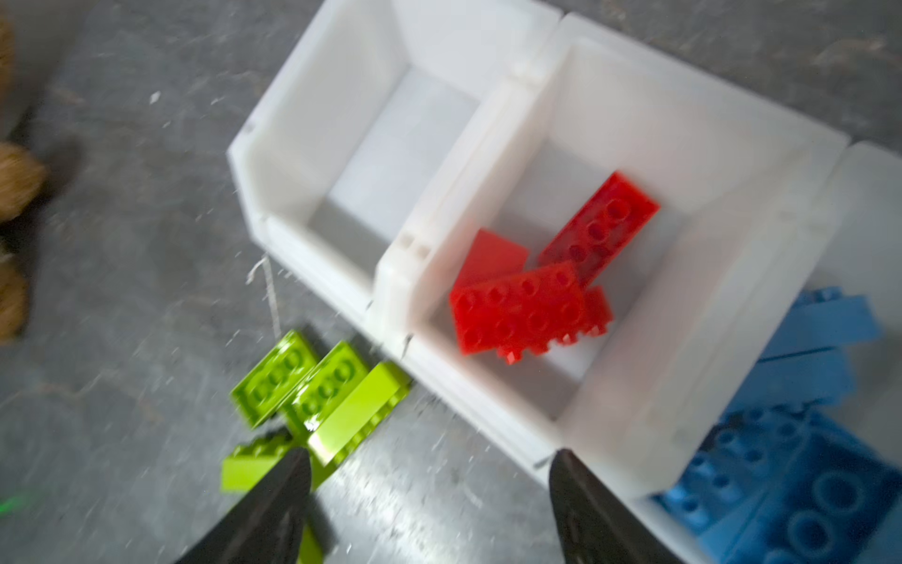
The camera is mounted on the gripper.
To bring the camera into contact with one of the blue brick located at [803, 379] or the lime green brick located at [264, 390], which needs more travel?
the lime green brick

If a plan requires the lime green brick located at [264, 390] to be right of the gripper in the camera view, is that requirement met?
no

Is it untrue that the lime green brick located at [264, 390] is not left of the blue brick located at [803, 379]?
yes

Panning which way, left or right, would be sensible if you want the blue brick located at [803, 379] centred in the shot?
right

